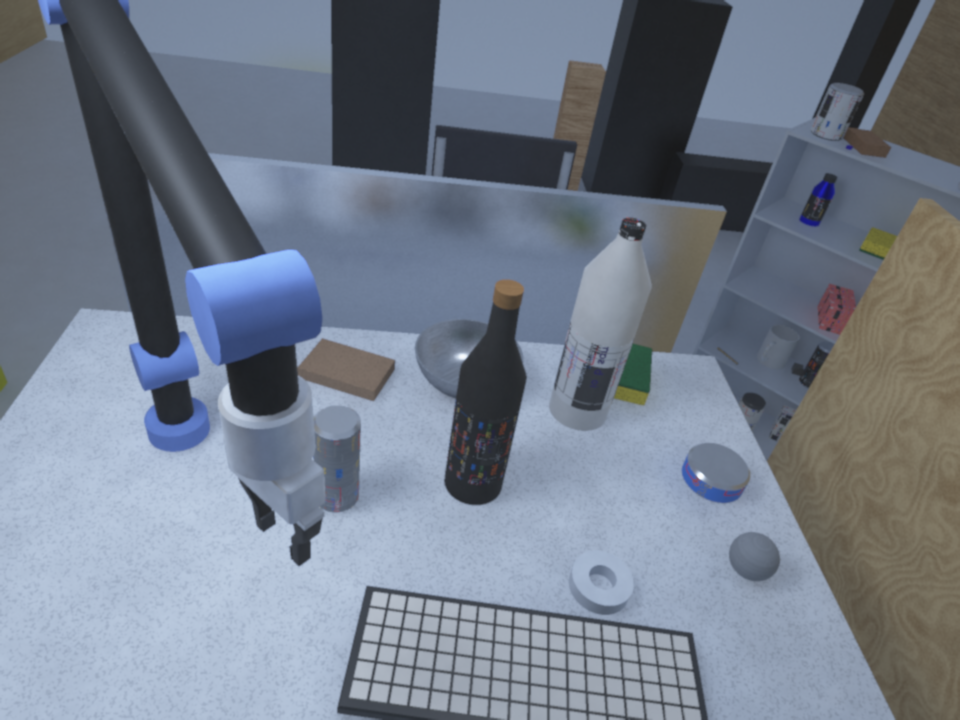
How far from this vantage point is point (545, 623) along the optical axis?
71.4cm

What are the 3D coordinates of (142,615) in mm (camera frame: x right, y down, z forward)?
(-341, 258, 682)

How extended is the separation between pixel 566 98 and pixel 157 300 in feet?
6.790

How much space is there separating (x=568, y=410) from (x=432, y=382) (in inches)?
7.77

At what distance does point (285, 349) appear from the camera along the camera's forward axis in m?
0.412

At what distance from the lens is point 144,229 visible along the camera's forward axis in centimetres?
68.6

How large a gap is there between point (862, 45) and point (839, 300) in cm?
106.4

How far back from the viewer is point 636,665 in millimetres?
691

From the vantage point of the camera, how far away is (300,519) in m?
0.478

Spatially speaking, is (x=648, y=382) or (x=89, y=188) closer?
(x=648, y=382)

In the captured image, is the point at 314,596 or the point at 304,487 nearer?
the point at 304,487

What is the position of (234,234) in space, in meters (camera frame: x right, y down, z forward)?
(-0.148, -0.076, 0.408)

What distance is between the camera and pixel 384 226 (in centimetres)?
117.0

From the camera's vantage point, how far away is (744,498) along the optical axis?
0.914 m

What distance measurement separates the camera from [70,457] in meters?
0.822

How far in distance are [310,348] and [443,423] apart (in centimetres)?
25.2

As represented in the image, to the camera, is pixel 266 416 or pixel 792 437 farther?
pixel 792 437
